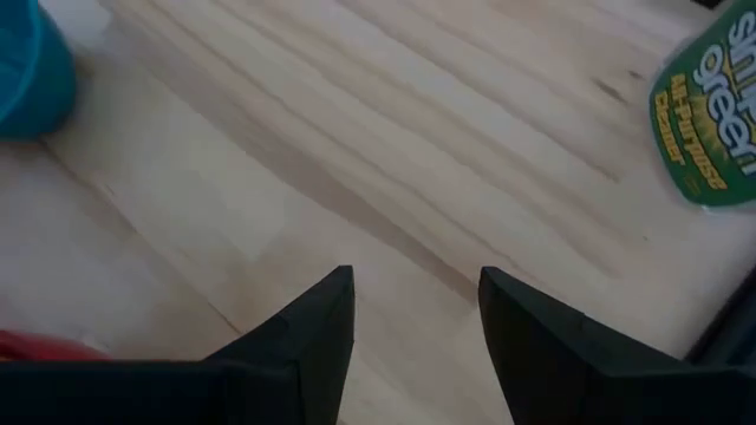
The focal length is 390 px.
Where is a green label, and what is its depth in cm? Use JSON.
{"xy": [702, 99], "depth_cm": 20.1}
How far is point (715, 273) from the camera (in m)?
0.241
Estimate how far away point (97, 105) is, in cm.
35.4
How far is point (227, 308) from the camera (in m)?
0.300
